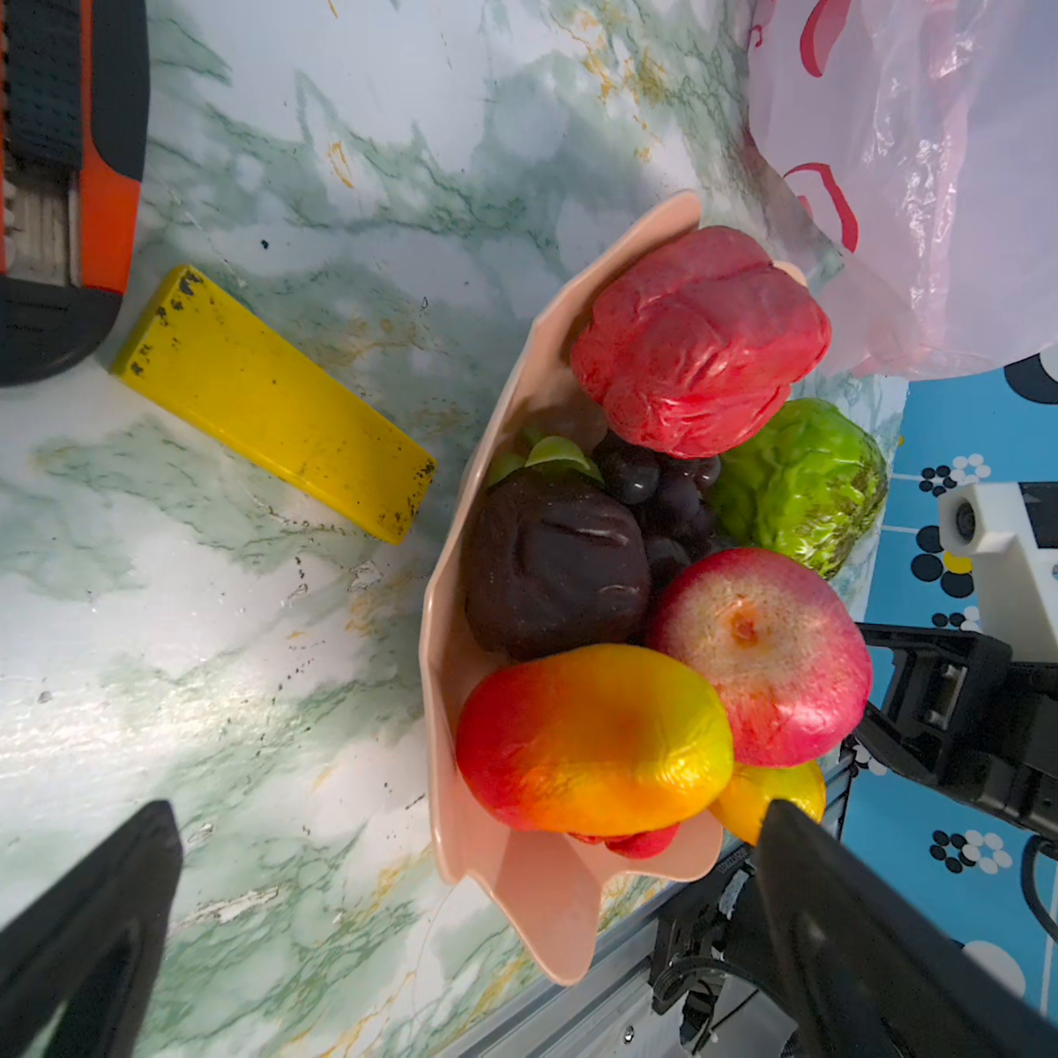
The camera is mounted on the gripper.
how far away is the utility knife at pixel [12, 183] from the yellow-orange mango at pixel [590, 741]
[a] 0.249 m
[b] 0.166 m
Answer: b
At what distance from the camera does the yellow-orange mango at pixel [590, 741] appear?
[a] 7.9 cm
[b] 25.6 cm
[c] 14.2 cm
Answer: c
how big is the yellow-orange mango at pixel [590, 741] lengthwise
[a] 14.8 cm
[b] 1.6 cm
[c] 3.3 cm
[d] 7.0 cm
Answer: d
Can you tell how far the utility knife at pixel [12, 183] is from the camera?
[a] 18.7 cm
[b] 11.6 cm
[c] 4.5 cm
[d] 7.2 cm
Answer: b
